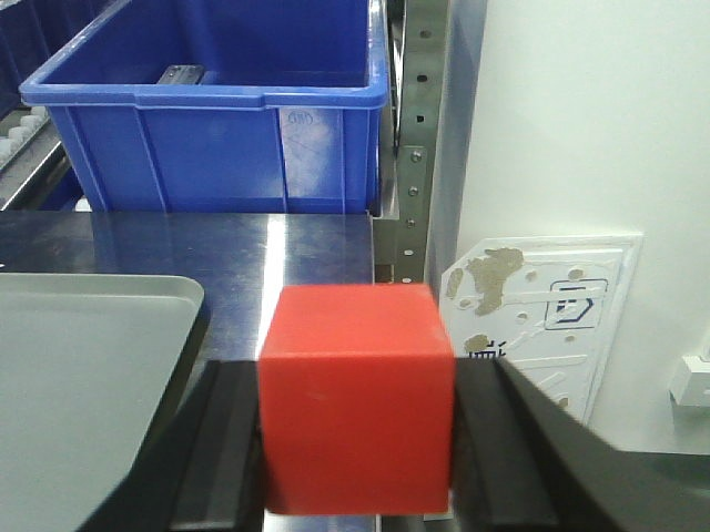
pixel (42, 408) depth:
36 cm
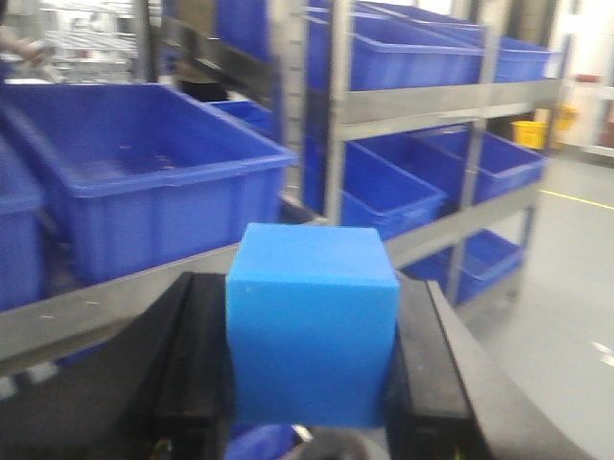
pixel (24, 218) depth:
58 cm
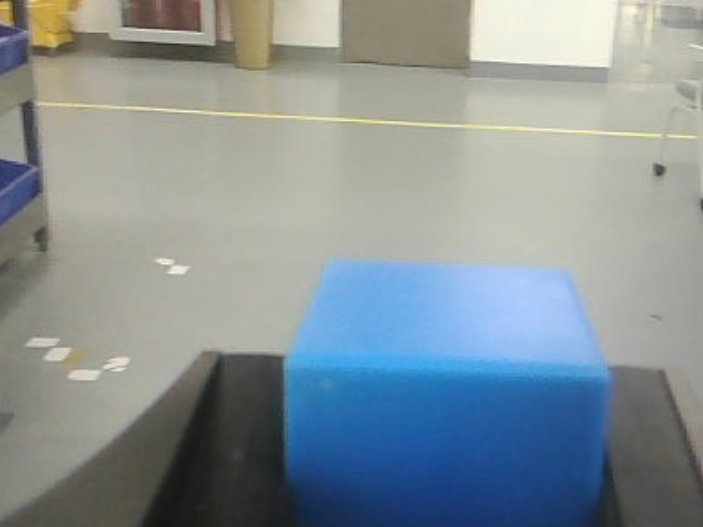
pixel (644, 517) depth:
9 cm
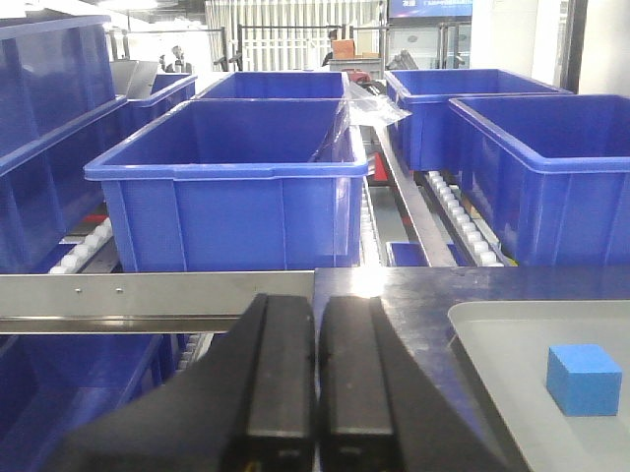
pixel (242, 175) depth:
59 cm
